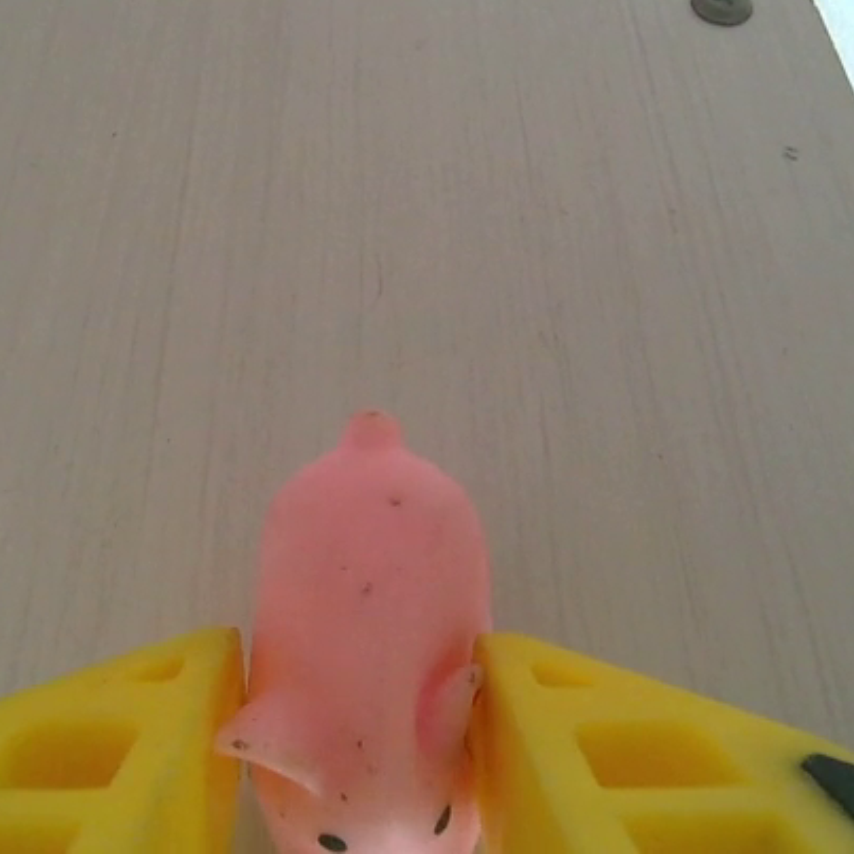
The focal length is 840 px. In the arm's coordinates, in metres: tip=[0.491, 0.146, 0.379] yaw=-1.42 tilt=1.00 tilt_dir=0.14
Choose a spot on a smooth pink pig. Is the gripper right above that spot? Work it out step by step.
Smooth pink pig: pixel (376, 568)
Where the gripper would land: (358, 674)
Offset right in the picture: about 0.001 m
Offset up in the picture: about 0.009 m
Picture right, in the arm's axes = (cos(yaw), sin(yaw)) = (cos(-1.42), sin(-1.42)) = (0.150, -0.989)
Picture up, in the arm's axes = (-sin(yaw), cos(yaw)) = (0.989, 0.150)
Move = offset right * picture right + offset up * picture up = 0.001 * (0.150, -0.989) + 0.009 * (0.989, 0.150) = (0.009, 0.000) m
New position = tip + move = (0.491, 0.146) + (0.009, 0.000) = (0.500, 0.146) m
Distance to move = sqrt(0.009^2 + 0.000^2) = 0.009 m
Lined up (within 0.02 m)? 0.009 < 0.02, so yes
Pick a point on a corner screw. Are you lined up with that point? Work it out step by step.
Corner screw: pixel (723, 5)
Where the gripper would land: (358, 674)
Offset right in the picture: about 0.075 m
Offset up in the picture: about 0.132 m
Picture right, in the arm's axes = (cos(yaw), sin(yaw)) = (cos(-1.42), sin(-1.42)) = (0.150, -0.989)
Picture up, in the arm's axes = (-sin(yaw), cos(yaw)) = (0.989, 0.150)
Move = offset right * picture right + offset up * picture up = 0.075 * (0.150, -0.989) + 0.132 * (0.989, 0.150) = (0.142, -0.054) m
New position = tip + move = (0.491, 0.146) + (0.142, -0.054) = (0.633, 0.092) m
Distance to move = sqrt(0.142^2 + (-0.054)^2) = 0.152 m
Lined up (within 0.02 m)? 0.152 >= 0.02, so no
